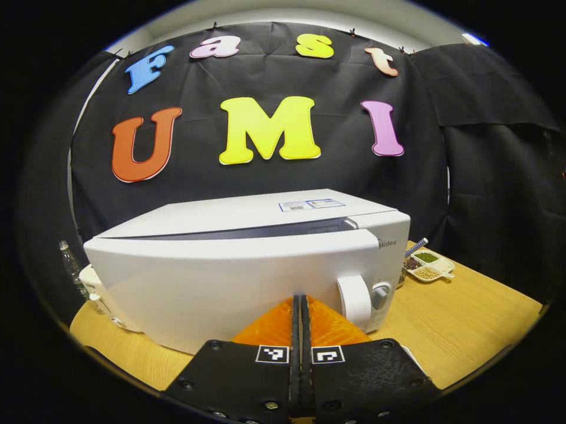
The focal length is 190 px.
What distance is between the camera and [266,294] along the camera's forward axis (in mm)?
142

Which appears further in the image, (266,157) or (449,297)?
(266,157)

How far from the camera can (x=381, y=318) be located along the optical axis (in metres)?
0.212

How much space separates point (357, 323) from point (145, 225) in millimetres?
268

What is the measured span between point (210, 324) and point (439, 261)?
1.812 feet

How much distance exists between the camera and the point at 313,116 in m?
0.596

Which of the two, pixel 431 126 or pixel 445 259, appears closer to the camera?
pixel 445 259

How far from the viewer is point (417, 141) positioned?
631mm

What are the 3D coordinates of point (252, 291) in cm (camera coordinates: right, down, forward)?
(-2.7, 7.4, 14.1)

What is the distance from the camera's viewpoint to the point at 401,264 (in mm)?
180

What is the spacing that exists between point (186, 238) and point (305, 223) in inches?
4.45

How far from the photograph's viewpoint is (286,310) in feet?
0.386

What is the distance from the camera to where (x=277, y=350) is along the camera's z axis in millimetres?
65

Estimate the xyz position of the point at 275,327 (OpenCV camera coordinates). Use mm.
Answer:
(-7, 79, 95)

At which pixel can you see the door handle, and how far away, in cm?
[355, 298], 12.5 cm

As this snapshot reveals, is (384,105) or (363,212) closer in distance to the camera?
(363,212)

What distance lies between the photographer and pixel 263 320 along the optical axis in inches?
4.07

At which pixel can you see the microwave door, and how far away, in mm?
(223, 283), 138 mm

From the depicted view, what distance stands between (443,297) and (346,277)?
1.132ft
